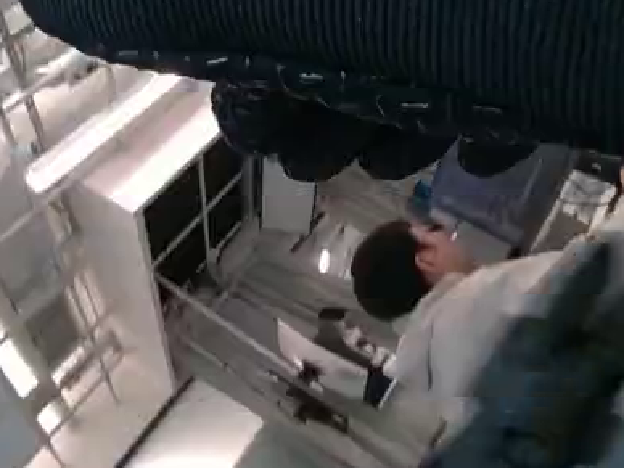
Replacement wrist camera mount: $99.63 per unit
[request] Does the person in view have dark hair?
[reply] Yes, it's dark.
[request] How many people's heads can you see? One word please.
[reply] One
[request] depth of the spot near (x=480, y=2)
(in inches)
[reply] 2.6
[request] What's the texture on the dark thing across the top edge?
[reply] Ribbed, with fine parallel ridges
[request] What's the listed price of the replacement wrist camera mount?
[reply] $99.63 per unit
